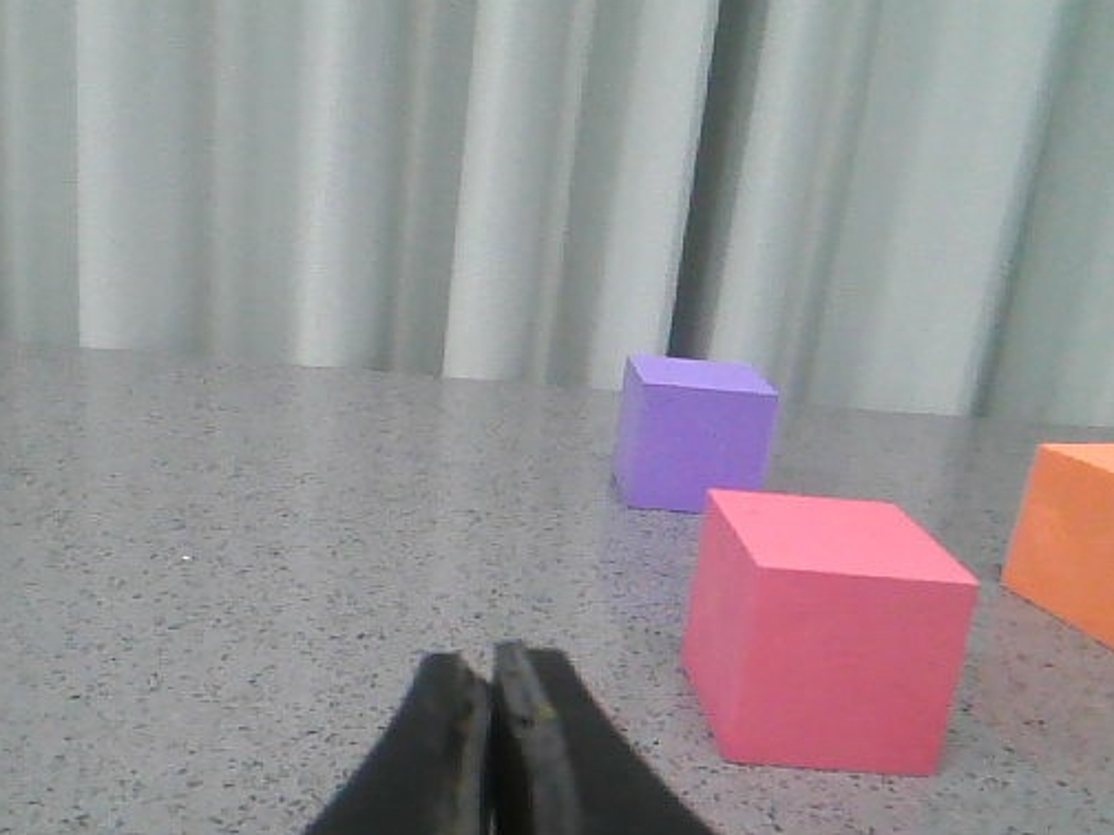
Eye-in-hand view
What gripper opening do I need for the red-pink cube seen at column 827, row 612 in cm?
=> 8.2
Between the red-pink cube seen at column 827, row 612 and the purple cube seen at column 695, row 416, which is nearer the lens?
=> red-pink cube
